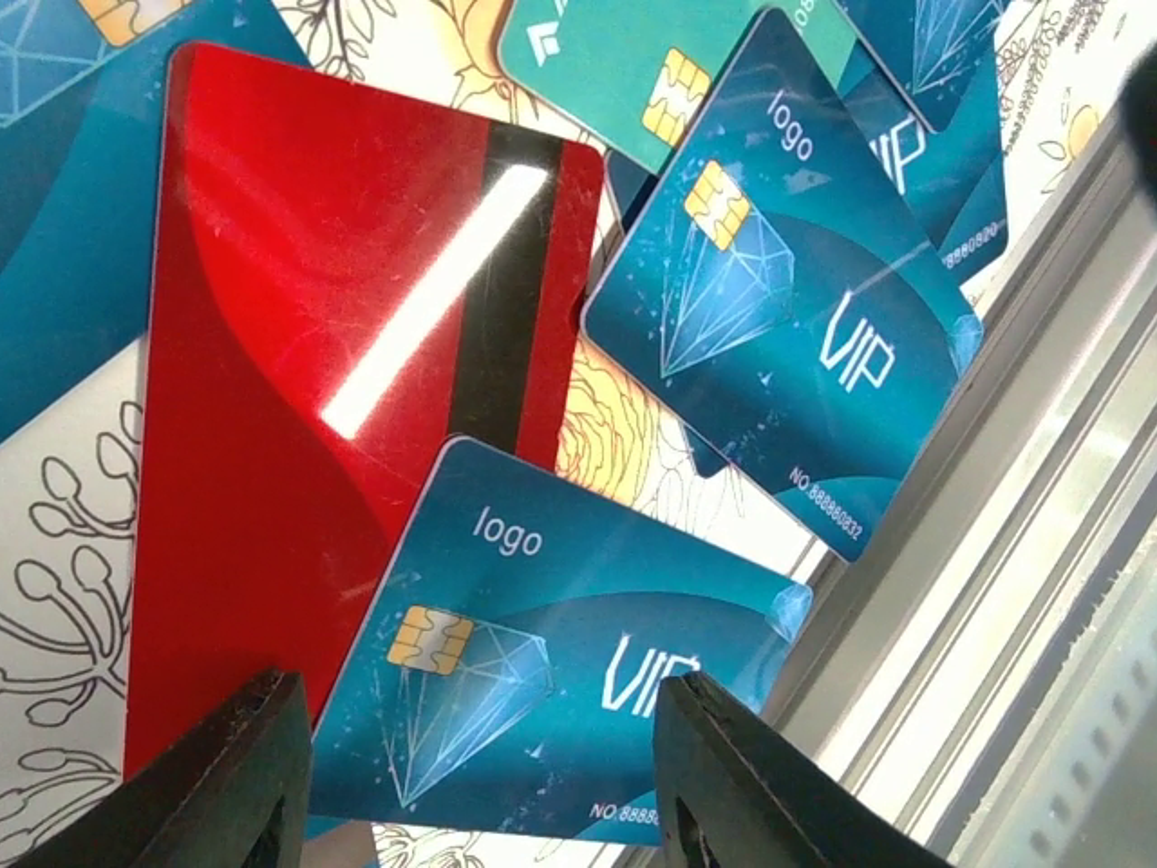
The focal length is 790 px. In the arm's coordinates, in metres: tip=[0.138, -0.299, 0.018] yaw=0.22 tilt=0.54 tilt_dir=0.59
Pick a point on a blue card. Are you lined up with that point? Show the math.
Blue card: at (554, 601)
Going straight down, the gripper lands at: (436, 663)
Error right in the picture ≈ 0.018 m
Error up in the picture ≈ 0.004 m
Picture right, in the arm's axes = (cos(yaw), sin(yaw)) = (cos(0.22), sin(0.22)) = (0.976, 0.218)
Picture up, in the arm's axes = (-sin(yaw), cos(yaw)) = (-0.218, 0.976)
Move = error right × picture right + error up × picture up = 0.018 × (0.976, 0.218) + 0.004 × (-0.218, 0.976) = (0.017, 0.008) m
Goal = tip + move = (0.138, -0.299) + (0.017, 0.008) = (0.155, -0.291) m
Distance to move = √(0.017² + 0.008²) = 0.019 m
Lined up (within 0.02 m)? 0.019 < 0.02, so yes
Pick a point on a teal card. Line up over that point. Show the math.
Teal card: at (617, 58)
Going straight down, the gripper lands at: (436, 663)
Error right in the picture ≈ 0.027 m
Error up in the picture ≈ 0.078 m
Picture right, in the arm's axes = (cos(yaw), sin(yaw)) = (cos(0.22), sin(0.22)) = (0.976, 0.218)
Picture up, in the arm's axes = (-sin(yaw), cos(yaw)) = (-0.218, 0.976)
Move = error right × picture right + error up × picture up = 0.027 × (0.976, 0.218) + 0.078 × (-0.218, 0.976) = (0.009, 0.082) m
Goal = tip + move = (0.138, -0.299) + (0.009, 0.082) = (0.147, -0.217) m
Distance to move = √(0.009² + 0.082²) = 0.082 m
Lined up before the move (within 0.02 m)? 0.082 ≥ 0.02, so no
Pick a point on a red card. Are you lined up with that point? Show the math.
Red card: at (378, 217)
Going straight down, the gripper lands at: (436, 663)
Error right in the picture ≈ -0.006 m
Error up in the picture ≈ 0.059 m
Picture right, in the arm's axes = (cos(yaw), sin(yaw)) = (cos(0.22), sin(0.22)) = (0.976, 0.218)
Picture up, in the arm's axes = (-sin(yaw), cos(yaw)) = (-0.218, 0.976)
Move = error right × picture right + error up × picture up = -0.006 × (0.976, 0.218) + 0.059 × (-0.218, 0.976) = (-0.019, 0.056) m
Goal = tip + move = (0.138, -0.299) + (-0.019, 0.056) = (0.119, -0.243) m
Distance to move = √((-0.019)² + 0.056²) = 0.059 m
Lined up (within 0.02 m)? 0.059 ≥ 0.02, so no
